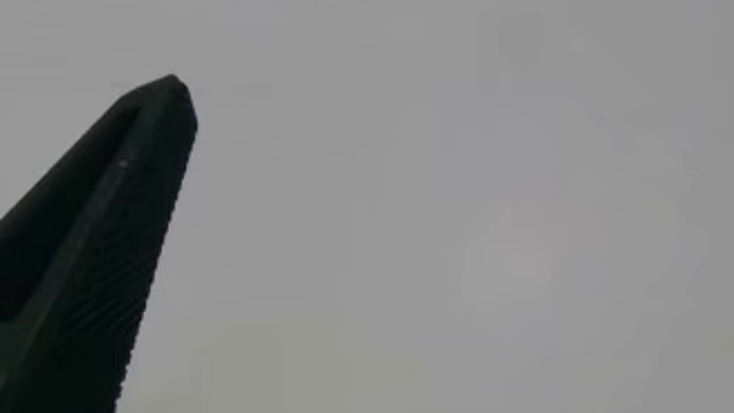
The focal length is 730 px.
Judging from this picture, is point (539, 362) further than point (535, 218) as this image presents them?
No

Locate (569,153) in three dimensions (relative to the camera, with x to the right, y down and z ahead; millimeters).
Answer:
(89, -23, 315)

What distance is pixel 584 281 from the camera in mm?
272

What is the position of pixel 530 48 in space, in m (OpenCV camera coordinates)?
(0.084, -0.081, 0.361)

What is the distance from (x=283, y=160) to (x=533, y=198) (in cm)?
10.5

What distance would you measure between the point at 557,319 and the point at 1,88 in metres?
0.258

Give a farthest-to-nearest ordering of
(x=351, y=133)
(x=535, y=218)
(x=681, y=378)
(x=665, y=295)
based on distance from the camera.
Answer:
(x=351, y=133) > (x=535, y=218) > (x=665, y=295) > (x=681, y=378)

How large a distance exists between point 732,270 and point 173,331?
20.9 centimetres

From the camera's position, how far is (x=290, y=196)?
0.295 m

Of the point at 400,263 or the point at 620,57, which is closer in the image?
the point at 400,263

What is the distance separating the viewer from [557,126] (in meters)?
0.325

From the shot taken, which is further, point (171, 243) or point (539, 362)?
point (171, 243)

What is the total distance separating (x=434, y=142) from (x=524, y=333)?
9.7 centimetres

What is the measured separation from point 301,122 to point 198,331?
0.107 meters

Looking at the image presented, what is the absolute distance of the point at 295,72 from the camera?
0.343 m

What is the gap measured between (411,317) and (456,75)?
13.6 centimetres

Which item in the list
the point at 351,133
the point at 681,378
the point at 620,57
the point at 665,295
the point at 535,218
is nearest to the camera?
the point at 681,378

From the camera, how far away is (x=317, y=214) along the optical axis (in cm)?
29.0

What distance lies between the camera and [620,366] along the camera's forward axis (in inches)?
9.85

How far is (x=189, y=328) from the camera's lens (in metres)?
0.257

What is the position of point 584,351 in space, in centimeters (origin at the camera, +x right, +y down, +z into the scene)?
(7.6, 5.0, 25.5)

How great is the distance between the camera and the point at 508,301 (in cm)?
26.7

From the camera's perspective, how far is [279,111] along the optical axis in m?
0.327
